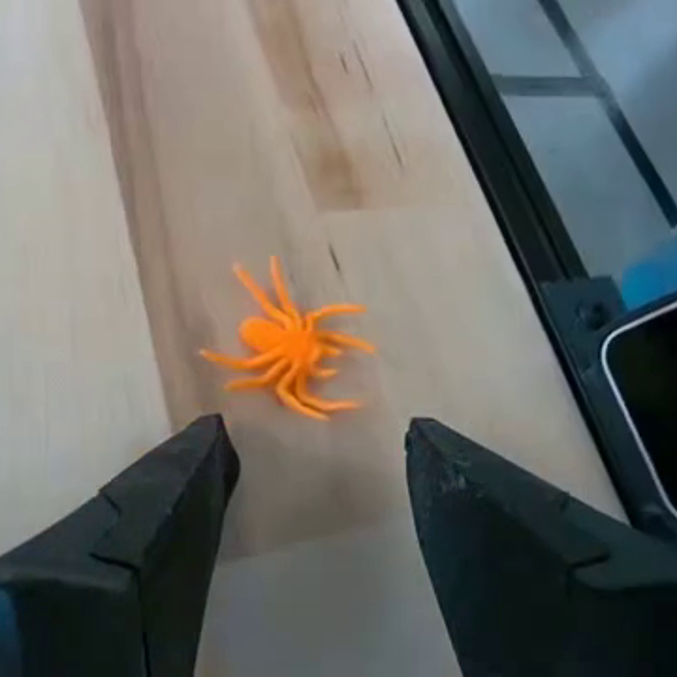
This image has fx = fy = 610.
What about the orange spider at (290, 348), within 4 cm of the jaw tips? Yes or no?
yes
